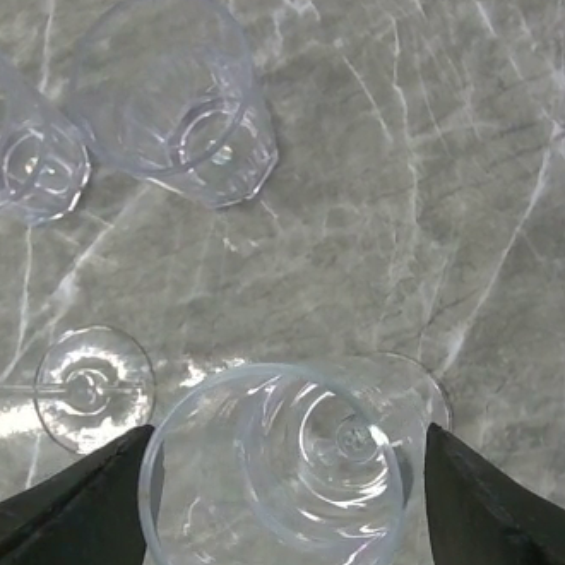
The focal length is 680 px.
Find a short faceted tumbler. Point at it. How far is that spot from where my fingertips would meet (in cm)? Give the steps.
Where the fingertips would meet: pixel (286, 445), depth ≈ 14.9 cm
Short faceted tumbler: pixel (166, 103), depth ≈ 38.2 cm
Forward = object depth − fingertip depth = 38.2 − 14.9 = 23.3 cm
Right of the fingertips ≈ -7.7 cm
Down from the fingertips ≈ -16.6 cm
Distance = √(forward² + right² + down²) = √(23.3² + (-7.7)² + (-16.6)²) = 29.6 cm
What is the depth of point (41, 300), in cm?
39.3
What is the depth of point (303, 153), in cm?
36.8
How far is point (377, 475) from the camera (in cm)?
35.3
